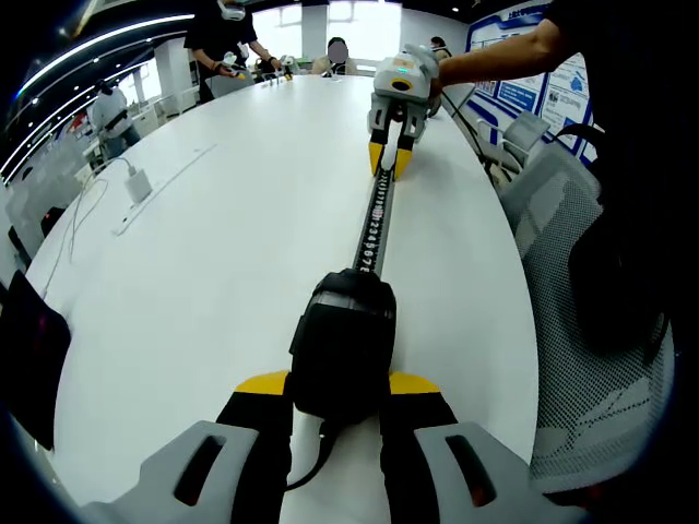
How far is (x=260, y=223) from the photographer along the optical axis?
0.257 meters

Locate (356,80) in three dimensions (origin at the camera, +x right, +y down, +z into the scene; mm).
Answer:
(84, -1195, 1118)

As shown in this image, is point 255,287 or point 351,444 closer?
point 351,444

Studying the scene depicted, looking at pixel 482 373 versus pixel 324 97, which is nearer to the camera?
pixel 482 373

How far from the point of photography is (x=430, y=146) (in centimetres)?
43.0

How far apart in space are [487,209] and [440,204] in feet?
0.297

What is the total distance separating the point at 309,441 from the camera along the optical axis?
0.419ft

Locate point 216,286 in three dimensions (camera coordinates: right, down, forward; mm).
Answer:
(-125, 19, 203)

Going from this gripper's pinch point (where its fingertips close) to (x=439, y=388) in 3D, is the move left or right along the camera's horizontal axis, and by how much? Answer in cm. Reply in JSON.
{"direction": "right", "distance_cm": 7.5}

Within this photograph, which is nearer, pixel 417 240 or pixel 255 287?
pixel 255 287

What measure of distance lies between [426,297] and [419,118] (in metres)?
0.257

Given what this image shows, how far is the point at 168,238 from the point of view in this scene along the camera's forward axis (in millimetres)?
238

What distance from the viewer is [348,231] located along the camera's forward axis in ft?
0.829

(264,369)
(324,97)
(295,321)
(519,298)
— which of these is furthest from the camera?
(324,97)

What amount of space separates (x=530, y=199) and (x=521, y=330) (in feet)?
0.729

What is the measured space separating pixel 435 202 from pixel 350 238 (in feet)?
0.478

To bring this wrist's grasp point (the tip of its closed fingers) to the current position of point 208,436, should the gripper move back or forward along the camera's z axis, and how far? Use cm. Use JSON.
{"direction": "back", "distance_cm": 6.6}

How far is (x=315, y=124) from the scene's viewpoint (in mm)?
477

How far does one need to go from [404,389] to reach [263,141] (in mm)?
493

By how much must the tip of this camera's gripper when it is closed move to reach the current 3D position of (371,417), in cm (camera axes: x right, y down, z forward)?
(1.7, 5.2, 2.7)

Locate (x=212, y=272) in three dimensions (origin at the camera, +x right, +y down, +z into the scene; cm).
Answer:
(-13.6, 0.5, 21.2)

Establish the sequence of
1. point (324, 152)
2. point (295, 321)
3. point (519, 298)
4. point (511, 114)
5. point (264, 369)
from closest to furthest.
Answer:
point (264, 369)
point (295, 321)
point (519, 298)
point (324, 152)
point (511, 114)

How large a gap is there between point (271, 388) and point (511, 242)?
33.5 cm

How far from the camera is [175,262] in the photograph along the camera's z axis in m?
0.217

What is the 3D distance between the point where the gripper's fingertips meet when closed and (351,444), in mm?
72

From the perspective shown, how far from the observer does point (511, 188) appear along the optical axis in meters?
0.300

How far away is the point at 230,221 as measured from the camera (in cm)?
25.8
